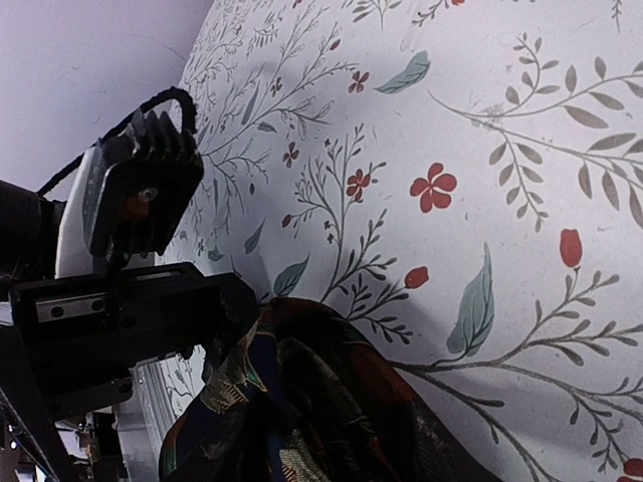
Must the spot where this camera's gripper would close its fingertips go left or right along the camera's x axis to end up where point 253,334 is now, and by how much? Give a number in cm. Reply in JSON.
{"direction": "left", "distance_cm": 2.2}

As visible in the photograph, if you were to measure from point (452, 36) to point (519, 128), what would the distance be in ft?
0.157

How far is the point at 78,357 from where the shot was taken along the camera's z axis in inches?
4.87

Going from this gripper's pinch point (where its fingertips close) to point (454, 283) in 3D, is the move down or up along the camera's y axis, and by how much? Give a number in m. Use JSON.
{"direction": "up", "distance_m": 0.039}

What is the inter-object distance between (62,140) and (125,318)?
0.574 meters

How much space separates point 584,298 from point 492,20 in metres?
0.093

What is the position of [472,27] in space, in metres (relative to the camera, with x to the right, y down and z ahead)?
(0.053, -0.075, 0.098)

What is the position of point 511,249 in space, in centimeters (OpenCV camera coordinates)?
(5.1, 0.3, 8.3)

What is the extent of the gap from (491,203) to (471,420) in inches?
2.45

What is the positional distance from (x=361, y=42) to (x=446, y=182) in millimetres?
90

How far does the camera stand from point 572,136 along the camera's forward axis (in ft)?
0.233

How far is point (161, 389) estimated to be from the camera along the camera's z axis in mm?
332

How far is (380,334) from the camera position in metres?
0.114

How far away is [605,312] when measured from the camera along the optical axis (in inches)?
2.37

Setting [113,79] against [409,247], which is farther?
[113,79]

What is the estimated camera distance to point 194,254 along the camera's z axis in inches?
10.97

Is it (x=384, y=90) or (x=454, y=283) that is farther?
(x=384, y=90)

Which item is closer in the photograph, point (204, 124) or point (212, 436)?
point (212, 436)

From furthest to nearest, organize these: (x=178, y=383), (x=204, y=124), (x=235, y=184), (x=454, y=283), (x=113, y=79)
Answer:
(x=113, y=79) → (x=204, y=124) → (x=178, y=383) → (x=235, y=184) → (x=454, y=283)

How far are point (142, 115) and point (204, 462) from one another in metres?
0.104

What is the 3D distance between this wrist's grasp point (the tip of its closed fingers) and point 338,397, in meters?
0.006

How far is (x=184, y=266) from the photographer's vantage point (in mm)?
171

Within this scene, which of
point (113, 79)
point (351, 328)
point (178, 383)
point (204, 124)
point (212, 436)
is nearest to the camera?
point (212, 436)

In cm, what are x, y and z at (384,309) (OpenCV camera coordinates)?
(2.1, 2.4, 11.5)

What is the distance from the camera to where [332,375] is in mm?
101

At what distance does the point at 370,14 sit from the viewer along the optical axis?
0.143 m

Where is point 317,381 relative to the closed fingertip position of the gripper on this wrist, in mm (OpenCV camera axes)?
(-3, -8, 7)
